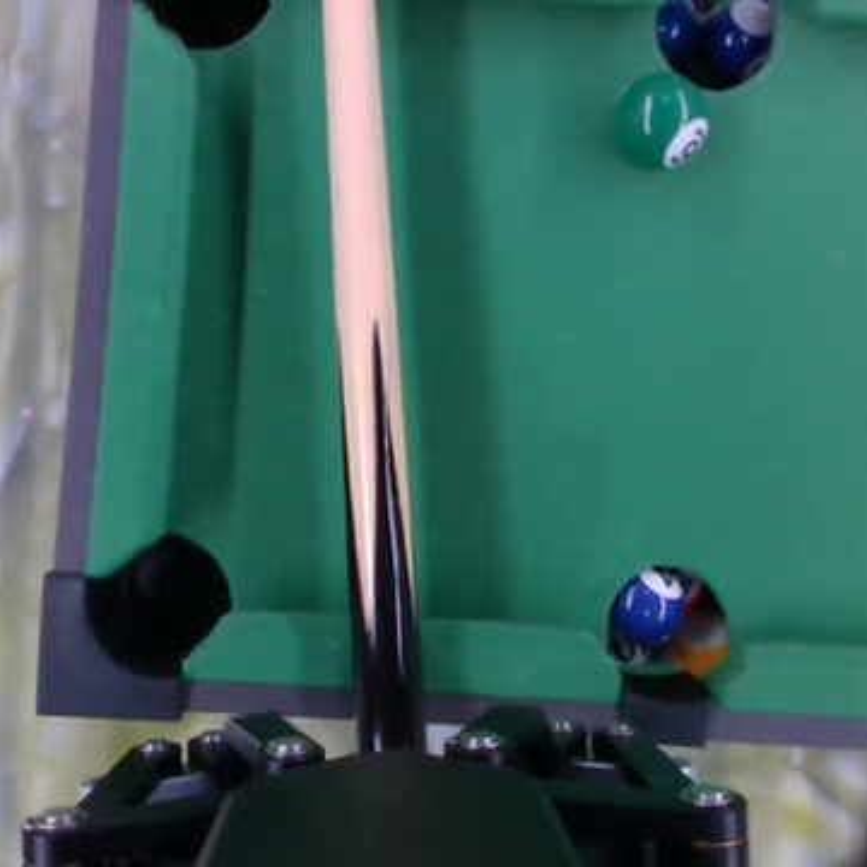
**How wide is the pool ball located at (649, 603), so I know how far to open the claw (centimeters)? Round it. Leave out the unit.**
2

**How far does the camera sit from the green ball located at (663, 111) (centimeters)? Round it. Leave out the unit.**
29

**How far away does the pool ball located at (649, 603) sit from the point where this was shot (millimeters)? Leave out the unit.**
318

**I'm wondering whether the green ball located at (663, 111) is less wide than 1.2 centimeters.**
no

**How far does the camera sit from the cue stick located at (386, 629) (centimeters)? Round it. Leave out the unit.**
28

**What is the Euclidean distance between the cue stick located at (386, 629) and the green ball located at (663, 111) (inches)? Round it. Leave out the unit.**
6

